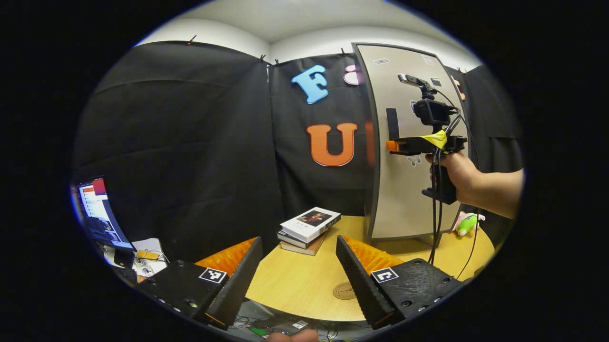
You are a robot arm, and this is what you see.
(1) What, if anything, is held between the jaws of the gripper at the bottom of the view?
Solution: Nothing; the jaws are empty.
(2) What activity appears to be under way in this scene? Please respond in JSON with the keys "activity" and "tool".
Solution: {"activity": "a person is holding up a hand-held device beside a tall pale panel", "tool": "black hand-held device with cables"}
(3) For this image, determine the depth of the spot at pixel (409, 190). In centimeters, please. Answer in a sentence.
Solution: Relative to the camera, the spot at pixel (409, 190) sits at a depth of 37.7 cm.
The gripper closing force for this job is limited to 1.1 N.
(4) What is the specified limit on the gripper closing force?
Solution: The gripper closing force is limited to 1.1 N.
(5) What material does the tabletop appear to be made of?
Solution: Wood or wood-effect laminate.
